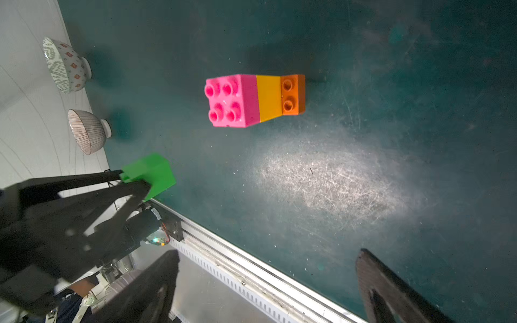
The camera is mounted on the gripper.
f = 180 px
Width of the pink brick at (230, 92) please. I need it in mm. 36 mm.
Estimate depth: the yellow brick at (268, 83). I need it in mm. 147 mm.
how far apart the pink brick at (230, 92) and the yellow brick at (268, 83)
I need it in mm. 37 mm.
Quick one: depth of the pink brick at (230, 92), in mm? 125 mm.
